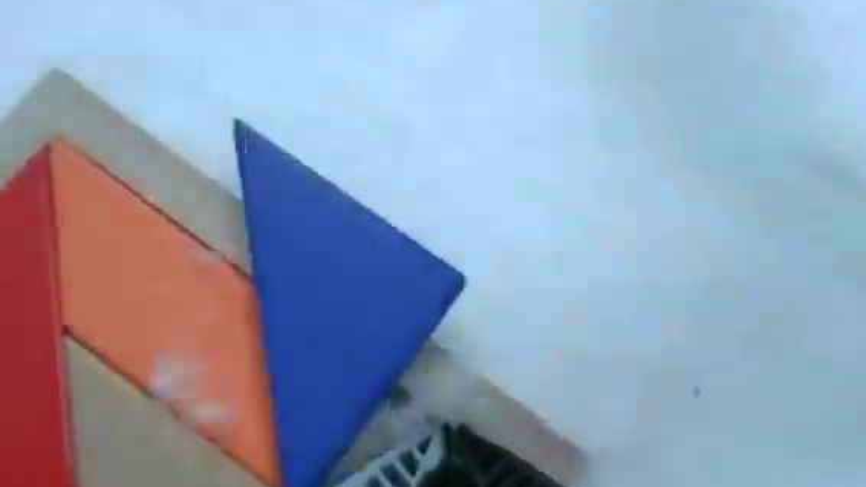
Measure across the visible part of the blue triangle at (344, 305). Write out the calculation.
True size ~ 3.2 cm
Edge pixels: (262, 317), (461, 290)
Size in the image = sqrt((461 - 262)**2 + (317 - 290)**2) = 201 px
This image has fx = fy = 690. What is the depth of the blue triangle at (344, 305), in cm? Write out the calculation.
Depth = focal length * true size / size in the image = 690 * 3.2 / 201 = 11.0 cm
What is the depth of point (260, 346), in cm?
11.3
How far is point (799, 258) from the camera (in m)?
0.12
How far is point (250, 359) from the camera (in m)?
0.11
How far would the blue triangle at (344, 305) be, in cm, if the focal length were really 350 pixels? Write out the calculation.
Depth = focal length * true size / size in the image = 350 * 3.2 / 201 = 5.6 cm
